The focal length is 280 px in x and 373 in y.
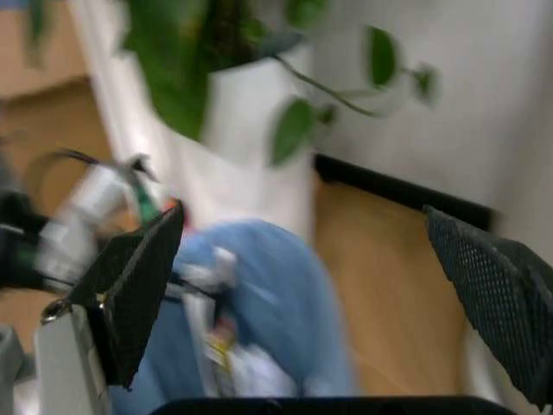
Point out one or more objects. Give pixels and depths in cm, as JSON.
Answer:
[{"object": "bin", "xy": [259, 312], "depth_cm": 30.0}]

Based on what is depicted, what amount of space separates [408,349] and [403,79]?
0.53 meters

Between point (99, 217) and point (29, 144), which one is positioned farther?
point (29, 144)

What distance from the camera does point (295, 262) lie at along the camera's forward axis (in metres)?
0.28

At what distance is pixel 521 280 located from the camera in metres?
0.07

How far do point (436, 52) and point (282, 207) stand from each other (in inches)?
18.89

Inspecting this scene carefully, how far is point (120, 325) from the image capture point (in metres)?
0.07

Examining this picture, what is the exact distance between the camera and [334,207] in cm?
92.8

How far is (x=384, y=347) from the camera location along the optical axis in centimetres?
57.8

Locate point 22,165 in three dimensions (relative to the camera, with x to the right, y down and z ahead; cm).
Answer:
(-81.9, -10.5, 88.2)

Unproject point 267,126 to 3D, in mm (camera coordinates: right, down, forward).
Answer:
(-18, -131, 591)

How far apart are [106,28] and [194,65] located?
540mm

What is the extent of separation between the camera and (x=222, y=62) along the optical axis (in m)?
0.50

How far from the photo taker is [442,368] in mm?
531

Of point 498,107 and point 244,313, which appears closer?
point 244,313

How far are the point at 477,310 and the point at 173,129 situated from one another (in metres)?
0.48

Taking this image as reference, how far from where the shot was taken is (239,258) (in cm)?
29.8

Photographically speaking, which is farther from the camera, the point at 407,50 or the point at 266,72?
the point at 407,50
